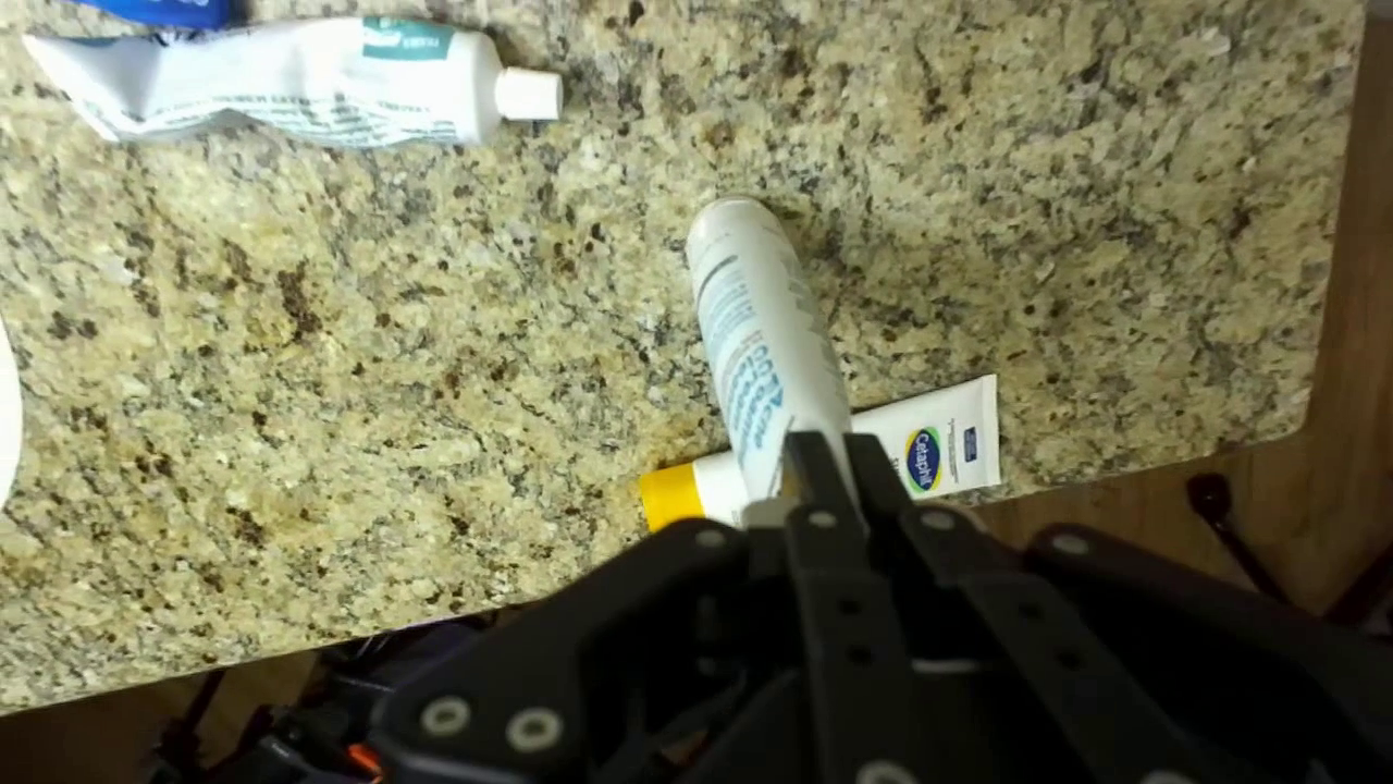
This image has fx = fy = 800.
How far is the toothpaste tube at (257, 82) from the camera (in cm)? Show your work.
True size ~ 15.7 cm
Edges: (52, 82), (562, 82)
Size in the image = 562 - 52 = 510 px
Depth = focal length * true size / size in the image = 800 * 15.7 / 510 = 24.6 cm
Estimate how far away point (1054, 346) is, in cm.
34.0
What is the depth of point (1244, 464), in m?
1.42
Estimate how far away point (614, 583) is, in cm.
10.9
